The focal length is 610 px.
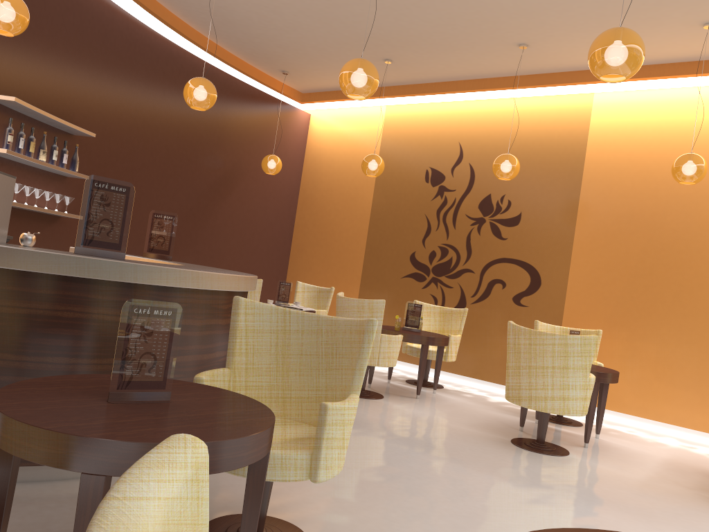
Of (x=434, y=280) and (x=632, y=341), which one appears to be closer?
(x=632, y=341)

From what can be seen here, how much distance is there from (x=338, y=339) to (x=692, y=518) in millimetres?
2684

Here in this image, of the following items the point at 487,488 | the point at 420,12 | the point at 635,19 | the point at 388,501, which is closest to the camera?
the point at 388,501

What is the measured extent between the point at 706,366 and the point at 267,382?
5550 mm

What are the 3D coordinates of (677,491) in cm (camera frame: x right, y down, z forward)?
(233, 163, 443)

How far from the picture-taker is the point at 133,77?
721cm

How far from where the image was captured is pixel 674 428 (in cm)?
679

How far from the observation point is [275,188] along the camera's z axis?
32.2 ft

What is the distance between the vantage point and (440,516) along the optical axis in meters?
3.26

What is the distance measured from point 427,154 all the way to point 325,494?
20.9 feet

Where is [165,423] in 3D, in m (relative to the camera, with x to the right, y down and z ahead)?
(-0.56, 0.47, 1.81)

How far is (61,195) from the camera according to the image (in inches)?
241

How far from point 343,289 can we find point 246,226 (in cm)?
178

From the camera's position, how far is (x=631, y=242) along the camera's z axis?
7.15m

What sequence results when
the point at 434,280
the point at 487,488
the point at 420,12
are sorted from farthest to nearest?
the point at 434,280 > the point at 420,12 > the point at 487,488

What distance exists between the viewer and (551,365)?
4845 mm

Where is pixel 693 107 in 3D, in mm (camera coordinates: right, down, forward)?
(3816, -1781, 6912)

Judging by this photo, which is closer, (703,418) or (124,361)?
(124,361)

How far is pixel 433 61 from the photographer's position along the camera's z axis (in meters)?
7.68

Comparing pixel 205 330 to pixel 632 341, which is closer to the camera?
pixel 205 330

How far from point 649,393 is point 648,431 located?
0.44 meters

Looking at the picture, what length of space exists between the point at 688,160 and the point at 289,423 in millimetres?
4620

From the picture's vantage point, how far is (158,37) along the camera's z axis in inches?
296
